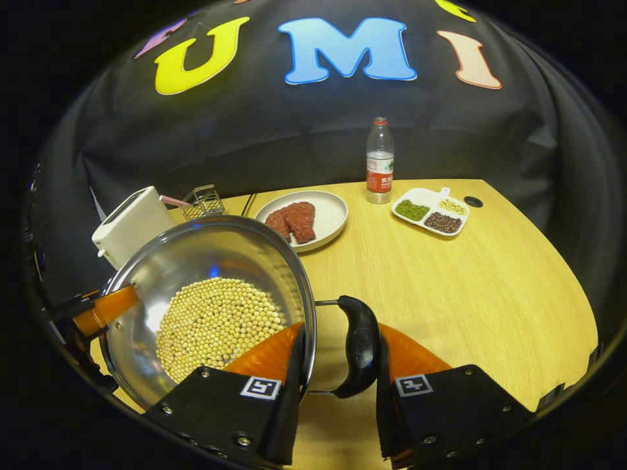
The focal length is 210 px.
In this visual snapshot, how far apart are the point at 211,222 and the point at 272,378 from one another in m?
0.201

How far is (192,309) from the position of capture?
209 mm

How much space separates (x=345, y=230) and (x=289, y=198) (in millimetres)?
182

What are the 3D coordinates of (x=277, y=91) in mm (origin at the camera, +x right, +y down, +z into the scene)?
(-106, -425, 421)

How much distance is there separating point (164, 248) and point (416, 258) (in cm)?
39.1

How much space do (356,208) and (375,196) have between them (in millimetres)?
56

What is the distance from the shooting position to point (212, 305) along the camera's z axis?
0.210 meters

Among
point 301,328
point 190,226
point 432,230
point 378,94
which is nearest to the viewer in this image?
point 301,328

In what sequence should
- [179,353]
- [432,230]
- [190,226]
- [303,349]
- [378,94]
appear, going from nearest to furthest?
[303,349] < [179,353] < [190,226] < [432,230] < [378,94]

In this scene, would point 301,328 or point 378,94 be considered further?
point 378,94

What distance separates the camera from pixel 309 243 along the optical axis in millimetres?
371

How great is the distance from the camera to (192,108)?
42.5cm

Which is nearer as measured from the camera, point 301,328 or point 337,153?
point 301,328

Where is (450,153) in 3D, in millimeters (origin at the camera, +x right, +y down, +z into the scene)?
(405, -284, 485)

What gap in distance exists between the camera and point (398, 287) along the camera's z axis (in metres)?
0.292

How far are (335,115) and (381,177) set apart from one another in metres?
0.237

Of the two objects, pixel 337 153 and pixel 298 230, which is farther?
pixel 337 153

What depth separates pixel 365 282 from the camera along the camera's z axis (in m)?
0.314

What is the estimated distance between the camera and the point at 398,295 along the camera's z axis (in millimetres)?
281

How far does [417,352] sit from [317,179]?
58.1 centimetres

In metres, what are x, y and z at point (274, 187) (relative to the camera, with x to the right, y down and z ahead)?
(-0.122, -0.166, 0.626)

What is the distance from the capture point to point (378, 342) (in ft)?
0.335

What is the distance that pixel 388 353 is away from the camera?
3.50 inches
